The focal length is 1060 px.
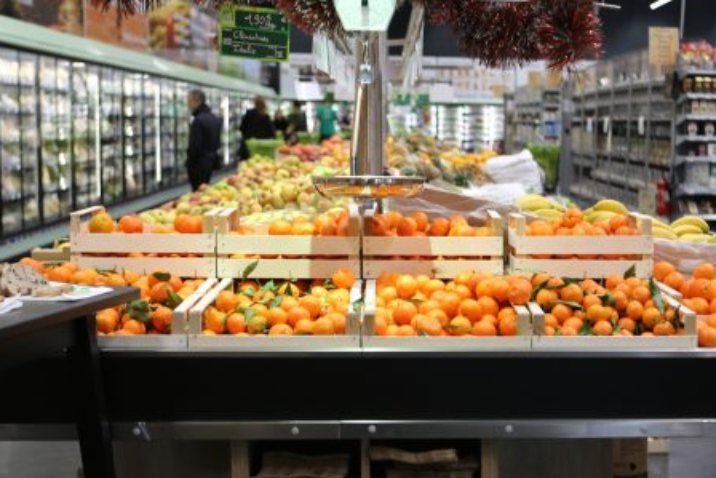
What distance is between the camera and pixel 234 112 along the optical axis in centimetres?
2226

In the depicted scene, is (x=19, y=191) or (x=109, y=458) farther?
(x=19, y=191)

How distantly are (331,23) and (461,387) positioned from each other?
3.70 feet

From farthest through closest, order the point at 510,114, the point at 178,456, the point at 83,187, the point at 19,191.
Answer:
the point at 510,114 → the point at 83,187 → the point at 19,191 → the point at 178,456

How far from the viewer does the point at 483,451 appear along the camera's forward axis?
318cm

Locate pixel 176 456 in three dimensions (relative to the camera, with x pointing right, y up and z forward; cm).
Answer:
(-58, -69, 337)

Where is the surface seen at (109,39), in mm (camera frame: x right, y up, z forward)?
(-2853, 2294, 12142)

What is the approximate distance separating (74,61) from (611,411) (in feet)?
28.4

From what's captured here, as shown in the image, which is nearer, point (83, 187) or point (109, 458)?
point (109, 458)

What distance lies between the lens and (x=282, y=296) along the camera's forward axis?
10.7 feet

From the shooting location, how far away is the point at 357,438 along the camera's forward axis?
3.10 m

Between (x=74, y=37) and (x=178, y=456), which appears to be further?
(x=74, y=37)

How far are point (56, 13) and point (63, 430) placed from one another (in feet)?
27.1

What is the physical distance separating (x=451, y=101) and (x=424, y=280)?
22237 mm

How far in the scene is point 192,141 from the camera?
12947 mm

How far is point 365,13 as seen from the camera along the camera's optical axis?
2.76 metres

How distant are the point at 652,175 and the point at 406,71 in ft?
25.9

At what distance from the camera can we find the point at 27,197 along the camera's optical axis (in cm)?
968

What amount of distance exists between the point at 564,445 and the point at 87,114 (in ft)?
29.7

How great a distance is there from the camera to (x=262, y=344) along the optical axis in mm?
2923

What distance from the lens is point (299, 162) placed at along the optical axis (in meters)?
9.36

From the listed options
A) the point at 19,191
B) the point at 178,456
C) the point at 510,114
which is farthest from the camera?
the point at 510,114

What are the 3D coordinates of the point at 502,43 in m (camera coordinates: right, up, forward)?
(0.44, 0.59, 3.18)
